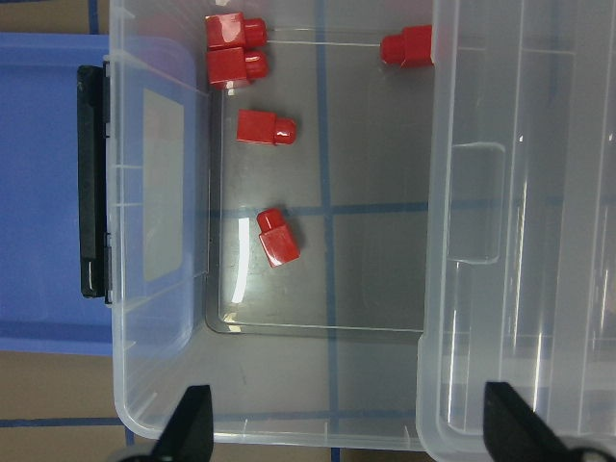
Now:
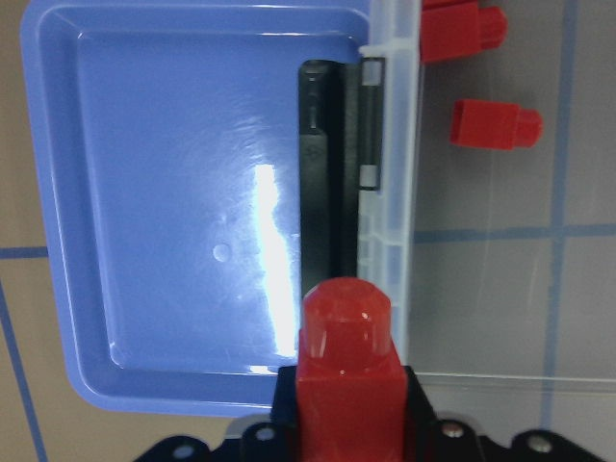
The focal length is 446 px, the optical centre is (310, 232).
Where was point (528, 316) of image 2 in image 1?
[313, 275]
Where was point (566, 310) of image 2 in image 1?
[340, 271]
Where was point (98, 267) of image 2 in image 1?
out of view
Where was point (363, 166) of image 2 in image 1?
[106, 124]
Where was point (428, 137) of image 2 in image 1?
[230, 139]
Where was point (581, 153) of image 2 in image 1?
[338, 153]
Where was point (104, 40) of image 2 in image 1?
[4, 68]
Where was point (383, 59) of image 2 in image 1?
[109, 61]
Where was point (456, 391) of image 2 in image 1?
[263, 337]
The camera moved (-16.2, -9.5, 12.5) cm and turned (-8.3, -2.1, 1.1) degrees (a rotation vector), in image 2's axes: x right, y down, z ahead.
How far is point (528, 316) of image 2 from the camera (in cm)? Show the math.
In image 1: (313, 275)
Lens distortion: small
Corrected for the turn = (313, 275) rotated by (8.3, 2.1, -1.1) degrees = (330, 210)
Parallax in x = 330 − 528 = -198 px
Pixels from centre = 330 − 310 = 20 px
Depth = (focal length × move right − pixels from centre × move ahead) ÷ parallax = (446 × (-16.2) − 20 × 12.5) ÷ (-198) = (-7225.2 − 250) ÷ (-198) = -7475.2 ÷ (-198) = 37.8 cm
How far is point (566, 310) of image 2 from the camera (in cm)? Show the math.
In image 1: (340, 271)
Lens distortion: small
Corrected for the turn = (340, 271) rotated by (8.3, 2.1, -1.1) degrees = (357, 206)
Parallax in x = 357 − 566 = -209 px
Pixels from centre = 357 − 310 = 47 px
Depth = (focal length × move right − pixels from centre × move ahead) ÷ parallax = (446 × (-16.2) − 47 × 12.5) ÷ (-209) = (-7225.2 − 587.5) ÷ (-209) = -7812.7 ÷ (-209) = 37.4 cm
